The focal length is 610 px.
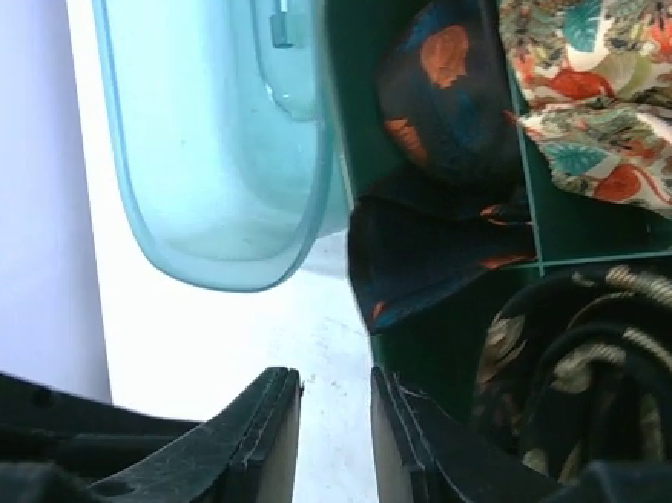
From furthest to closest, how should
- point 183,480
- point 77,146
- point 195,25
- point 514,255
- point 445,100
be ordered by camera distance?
point 77,146 > point 195,25 > point 445,100 > point 514,255 > point 183,480

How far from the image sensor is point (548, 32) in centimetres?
16.2

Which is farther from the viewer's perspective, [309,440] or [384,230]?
[309,440]

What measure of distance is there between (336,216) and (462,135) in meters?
0.070

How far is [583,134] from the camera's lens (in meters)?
0.158

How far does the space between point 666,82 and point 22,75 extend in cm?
74.3

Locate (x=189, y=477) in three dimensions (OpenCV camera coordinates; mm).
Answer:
(-18, 28, 73)

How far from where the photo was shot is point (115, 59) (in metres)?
0.417

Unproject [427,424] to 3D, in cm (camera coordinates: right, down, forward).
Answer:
(1.5, 2.8, 9.6)

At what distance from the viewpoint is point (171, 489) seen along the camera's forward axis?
6.7 centimetres

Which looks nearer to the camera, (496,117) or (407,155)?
(496,117)

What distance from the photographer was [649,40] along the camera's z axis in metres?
0.143

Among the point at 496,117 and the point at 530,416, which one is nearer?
the point at 530,416

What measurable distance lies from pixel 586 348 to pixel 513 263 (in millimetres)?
47

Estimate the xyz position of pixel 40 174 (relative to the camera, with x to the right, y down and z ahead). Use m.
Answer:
(-0.366, -0.096, 0.750)

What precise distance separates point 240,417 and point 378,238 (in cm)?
11.7

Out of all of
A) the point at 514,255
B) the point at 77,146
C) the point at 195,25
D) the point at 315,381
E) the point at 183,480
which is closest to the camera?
the point at 183,480

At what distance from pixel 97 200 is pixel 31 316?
0.597 feet

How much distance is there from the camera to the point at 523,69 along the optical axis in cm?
16.9

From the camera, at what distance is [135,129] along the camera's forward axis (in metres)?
0.426

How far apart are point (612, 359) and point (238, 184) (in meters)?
0.349

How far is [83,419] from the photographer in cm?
19.7

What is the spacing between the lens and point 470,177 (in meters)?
0.211
